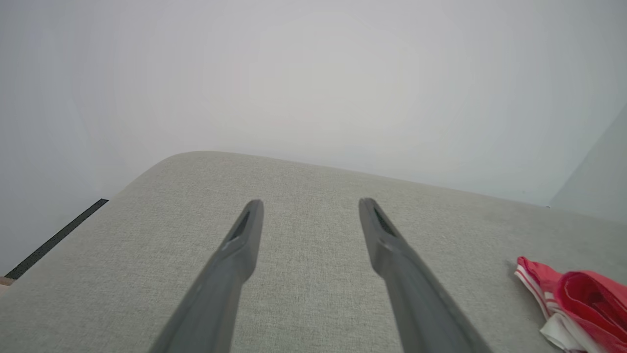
| closer to camera (the spot at (429, 61) vs the spot at (344, 254)) | The spot at (344, 254). |
| closer to camera (the spot at (537, 254) vs the spot at (70, 263)) | The spot at (70, 263). |
| closer to camera (the spot at (213, 178) vs the spot at (195, 215)) | The spot at (195, 215). |
| camera-to-spot at (303, 201) distance | 0.348 m. |
